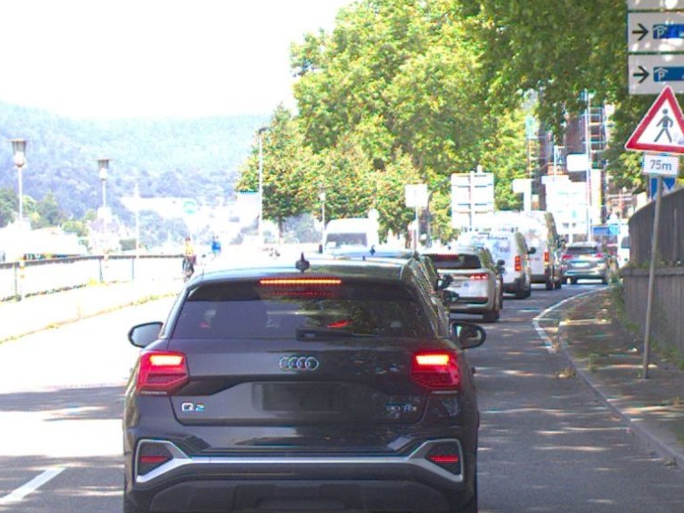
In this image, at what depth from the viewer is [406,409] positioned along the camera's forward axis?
14919 mm

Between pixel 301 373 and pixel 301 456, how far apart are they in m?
0.39

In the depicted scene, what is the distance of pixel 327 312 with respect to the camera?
15.1 metres

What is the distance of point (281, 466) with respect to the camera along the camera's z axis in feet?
48.8

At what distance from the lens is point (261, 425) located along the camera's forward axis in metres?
14.9

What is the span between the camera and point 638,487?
20.0 m

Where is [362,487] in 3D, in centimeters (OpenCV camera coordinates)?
(10, 109, 1485)

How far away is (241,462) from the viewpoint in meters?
14.8

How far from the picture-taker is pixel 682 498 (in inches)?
757

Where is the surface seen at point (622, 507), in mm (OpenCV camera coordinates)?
(1671, 1483, 18561)

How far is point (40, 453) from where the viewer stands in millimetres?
23749

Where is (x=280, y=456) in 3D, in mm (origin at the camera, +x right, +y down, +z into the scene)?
(-290, 946, 14881)

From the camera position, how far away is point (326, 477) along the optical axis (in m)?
15.0
